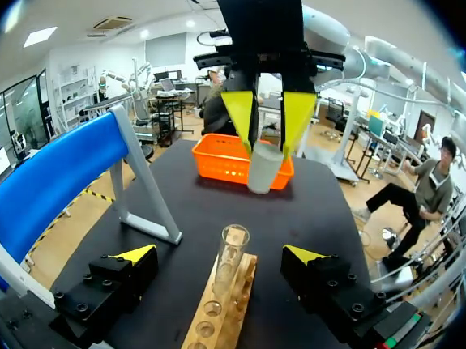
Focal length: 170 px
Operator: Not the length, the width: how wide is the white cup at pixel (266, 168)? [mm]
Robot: 17 mm
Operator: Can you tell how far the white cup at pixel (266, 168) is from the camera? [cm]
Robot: 9.2 cm
